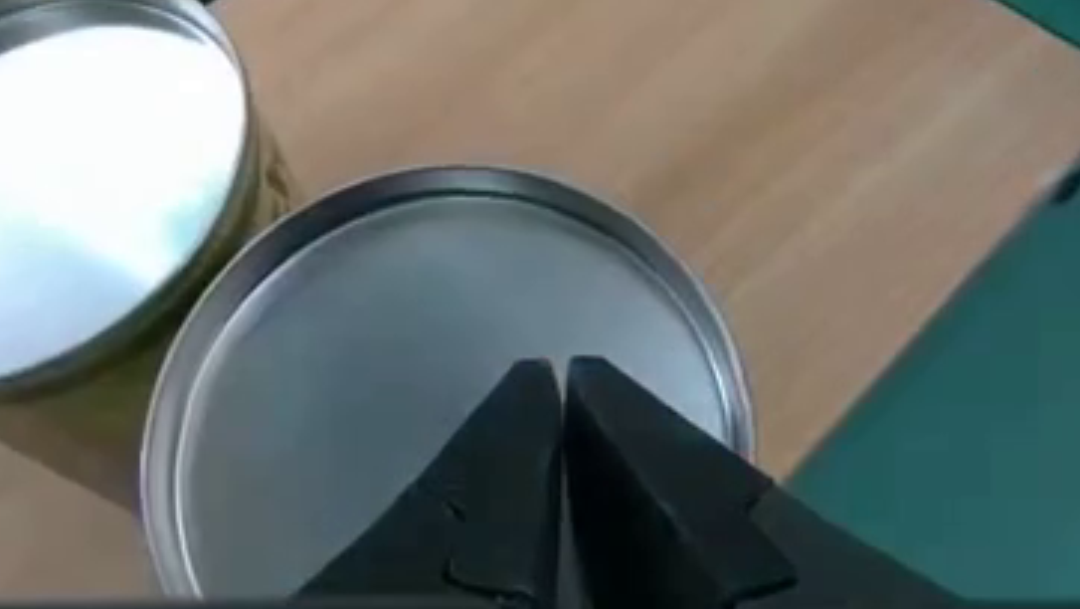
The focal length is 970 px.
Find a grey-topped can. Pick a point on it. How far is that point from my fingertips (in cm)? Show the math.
Where the fingertips would meet: at (564, 402), depth ≈ 11.0 cm
Grey-topped can: at (443, 273), depth ≈ 12.0 cm
Forward = object depth − fingertip depth = 12.0 − 11.0 = 1.0 cm
Right of the fingertips ≈ -1.4 cm
Down from the fingertips ≈ -1.4 cm
Straight-line distance = √(forward² + right² + down²) = √(1.0² + (-1.4)² + (-1.4)²) = 2.2 cm
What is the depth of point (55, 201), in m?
0.130
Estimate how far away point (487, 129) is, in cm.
24.1
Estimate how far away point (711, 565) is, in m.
0.062
